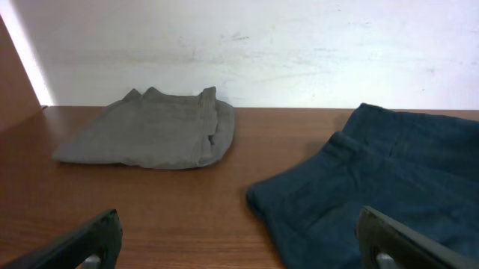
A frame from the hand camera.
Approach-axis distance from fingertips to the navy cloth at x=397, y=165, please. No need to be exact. around 0.28 m
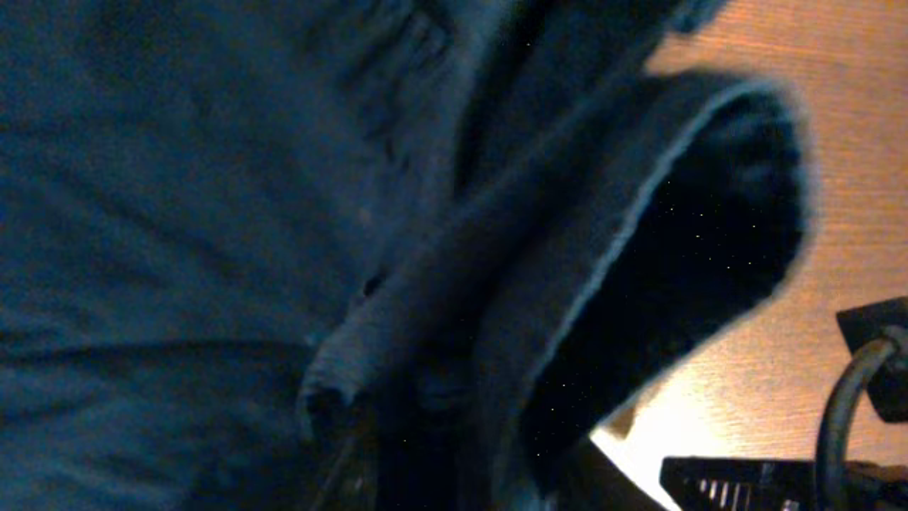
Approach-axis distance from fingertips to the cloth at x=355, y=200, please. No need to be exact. around 0.13 m
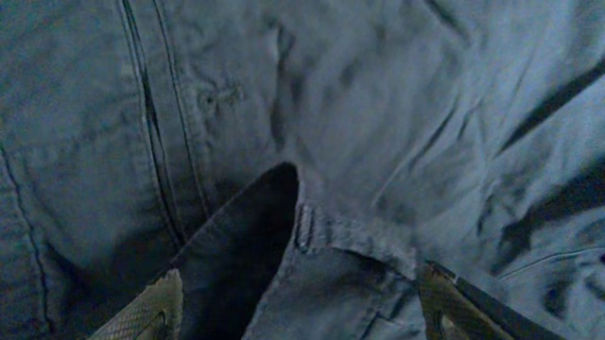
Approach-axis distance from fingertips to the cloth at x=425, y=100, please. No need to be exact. around 0.10 m
